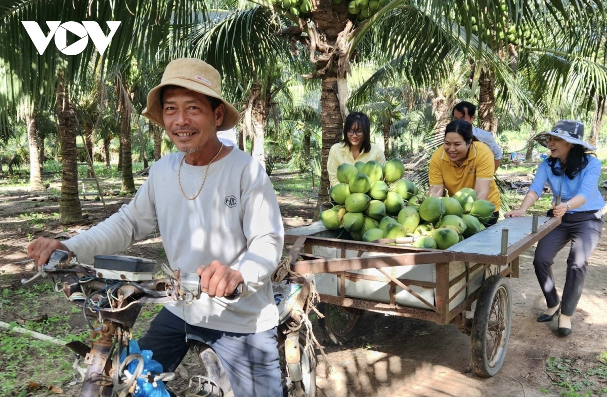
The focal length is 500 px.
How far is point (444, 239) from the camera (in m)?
3.275
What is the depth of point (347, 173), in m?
3.842
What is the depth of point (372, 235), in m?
3.473
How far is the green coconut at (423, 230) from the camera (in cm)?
349.4
